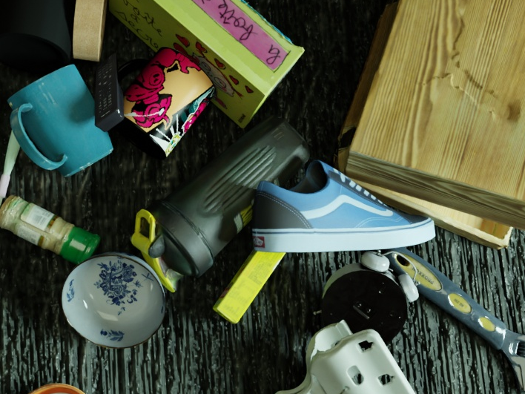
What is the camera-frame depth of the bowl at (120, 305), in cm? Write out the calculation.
Opposite edges: (61, 299), (165, 299)
True size across the line of sight: about 11.3 cm
Apparent size = 165 - 61 = 104 px
Focal length: about 680 px
Depth = focal length * true size / apparent size = 680 * 11.3 / 104 = 73.9 cm
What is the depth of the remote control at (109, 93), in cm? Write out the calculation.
Opposite edges: (104, 59), (108, 131)
True size across the line of sight: about 8.0 cm
Apparent size = sqrt((108 - 104)^2 + (131 - 59)^2) = 72 px
Depth = focal length * true size / apparent size = 680 * 8.0 / 72 = 75.6 cm
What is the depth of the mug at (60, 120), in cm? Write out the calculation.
Opposite edges: (35, 80), (83, 169)
True size across the line of sight: about 10.9 cm
Apparent size = sqrt((83 - 35)^2 + (169 - 80)^2) = 101 px
Depth = focal length * true size / apparent size = 680 * 10.9 / 101 = 73.4 cm
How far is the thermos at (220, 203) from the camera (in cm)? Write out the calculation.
Opposite edges: (145, 260), (305, 143)
True size across the line of sight: about 22.2 cm
Apparent size = sqrt((305 - 145)^2 + (260 - 143)^2) = 198 px
Depth = focal length * true size / apparent size = 680 * 22.2 / 198 = 76.2 cm
